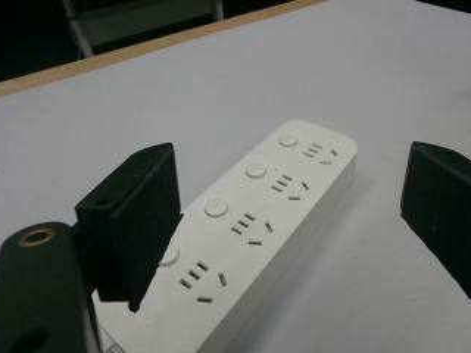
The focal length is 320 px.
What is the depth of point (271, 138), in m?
0.26
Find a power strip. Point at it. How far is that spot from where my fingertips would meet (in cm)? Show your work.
Where the fingertips would meet: at (297, 182), depth: about 11.2 cm
Power strip: at (250, 221), depth: about 20.0 cm
Forward = object depth - fingertip depth = 20.0 - 11.2 = 8.8 cm
Right of the fingertips: about -2.1 cm
Down from the fingertips: about 2.6 cm
Distance = sqrt(forward^2 + right^2 + down^2) = sqrt(8.8^2 + (-2.1)^2 + 2.6^2) = 9.4 cm
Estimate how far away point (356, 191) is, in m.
0.26
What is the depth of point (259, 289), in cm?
18.2
